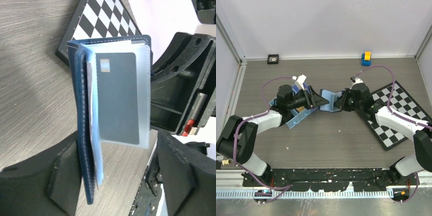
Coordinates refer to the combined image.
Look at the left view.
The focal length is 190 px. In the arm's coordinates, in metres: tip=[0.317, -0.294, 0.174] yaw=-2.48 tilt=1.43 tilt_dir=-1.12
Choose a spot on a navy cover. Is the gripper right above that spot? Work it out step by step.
Navy cover: at (80, 135)
Spot straight below the gripper: (11, 156)
Gap right in the picture ≈ -0.044 m, ignoring height (the point only appears right of the landing spot because of the viewpoint)
Gap up in the picture ≈ -0.015 m, ignoring height (the point only appears above the landing spot because of the viewpoint)
Picture right, in the arm's axes = (cos(yaw), sin(yaw)) = (cos(-2.48), sin(-2.48)) = (-0.789, -0.614)
Picture up, in the arm's axes = (-sin(yaw), cos(yaw)) = (0.614, -0.789)
Move = gap right · picture right + gap up · picture up = -0.044 · (-0.789, -0.614) + (-0.015) · (0.614, -0.789) = (0.026, 0.039) m
Target = tip + move = (0.317, -0.294) + (0.026, 0.039) = (0.343, -0.255) m
Length of the move = √(0.026² + 0.039²) = 0.047 m
Lined up (within 0.02 m)? 0.047 ≥ 0.02, so no
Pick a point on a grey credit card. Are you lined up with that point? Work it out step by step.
Grey credit card: at (116, 99)
Spot straight below the gripper: (11, 156)
Gap right in the picture ≈ -0.020 m, ignoring height (the point only appears right of the landing spot because of the viewpoint)
Gap up in the picture ≈ 0.017 m
Picture right, in the arm's axes = (cos(yaw), sin(yaw)) = (cos(-2.48), sin(-2.48)) = (-0.789, -0.614)
Picture up, in the arm's axes = (-sin(yaw), cos(yaw)) = (0.614, -0.789)
Move = gap right · picture right + gap up · picture up = -0.020 · (-0.789, -0.614) + 0.017 · (0.614, -0.789) = (0.026, -0.001) m
Target = tip + move = (0.317, -0.294) + (0.026, -0.001) = (0.343, -0.295) m
Length of the move = √(0.026² + (-0.001)²) = 0.026 m
Lined up (within 0.02 m)? 0.026 ≥ 0.02, so no
